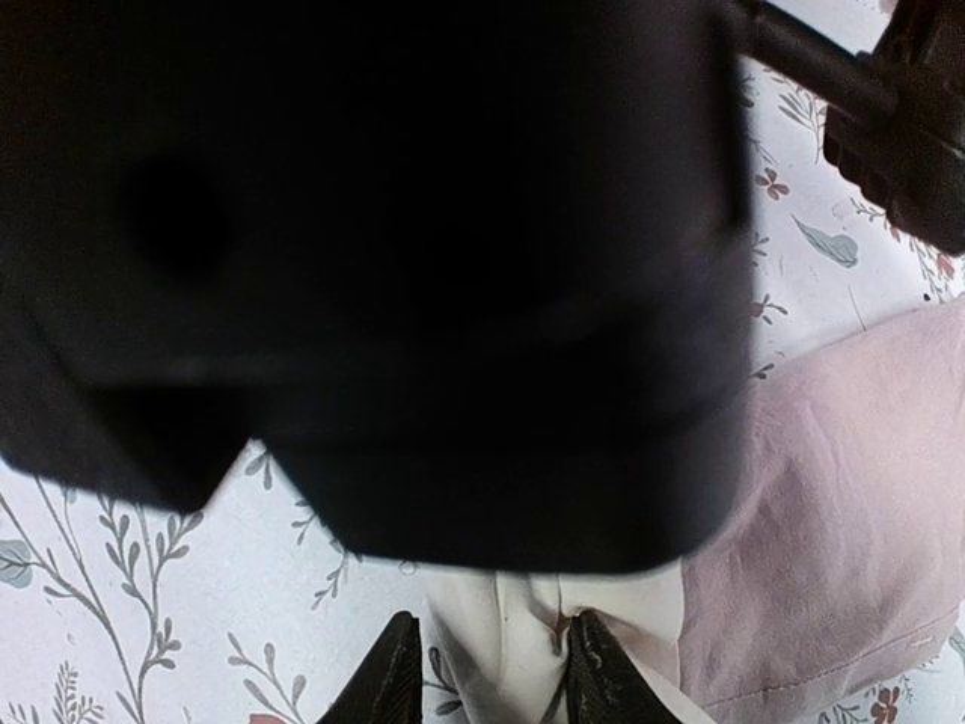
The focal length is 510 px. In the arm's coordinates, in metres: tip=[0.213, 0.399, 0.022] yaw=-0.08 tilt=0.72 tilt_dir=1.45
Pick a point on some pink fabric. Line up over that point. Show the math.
Pink fabric: at (825, 592)
Where the gripper would land: (491, 621)
Gap right in the image: about 0.084 m
Gap up in the image: about -0.005 m (measured in the arm's xy plane; from this camera angle, the point appears above the landing spot)
Image right, in the arm's axes = (cos(yaw), sin(yaw)) = (cos(-0.08), sin(-0.08)) = (0.997, -0.080)
Image up, in the arm's axes = (-sin(yaw), cos(yaw)) = (0.080, 0.997)
Move = gap right * image right + gap up * image up = 0.084 * (0.997, -0.080) + (-0.005) * (0.080, 0.997) = (0.083, -0.012) m
New position = tip + move = (0.213, 0.399) + (0.083, -0.012) = (0.296, 0.387) m
Length of the move = sqrt(0.083^2 + (-0.012)^2) = 0.084 m
Already lined up (within 0.02 m)? 0.084 >= 0.02, so no
